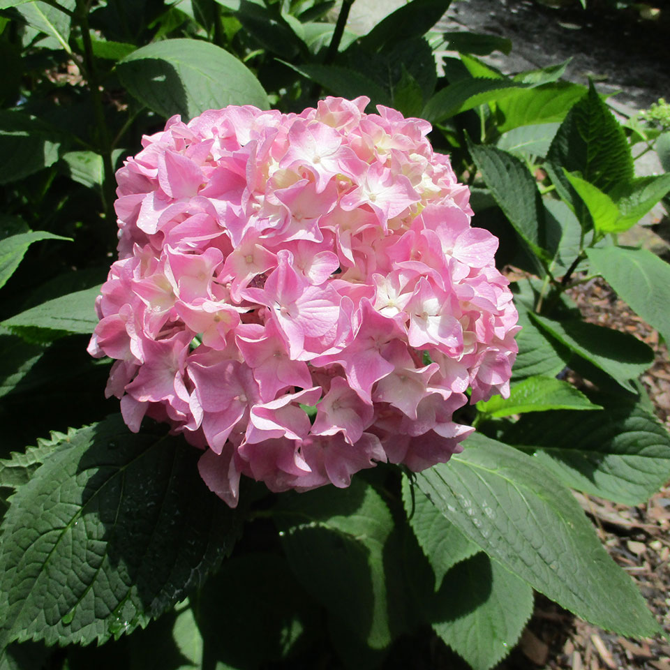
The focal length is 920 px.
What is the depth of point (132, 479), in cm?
33.9
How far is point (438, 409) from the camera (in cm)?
31.3
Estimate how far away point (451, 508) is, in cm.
35.4
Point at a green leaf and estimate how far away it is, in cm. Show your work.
Pixel: (536, 532)
Opposite edges: (452, 459), (655, 633)
Size in pixels = sqrt((655 - 452)**2 + (633 - 459)**2) = 267 px
Physical size ~ 10.5 cm
Depth = focal length * physical size / size in pixels = 920 * 10.5 / 267 = 36.2 cm
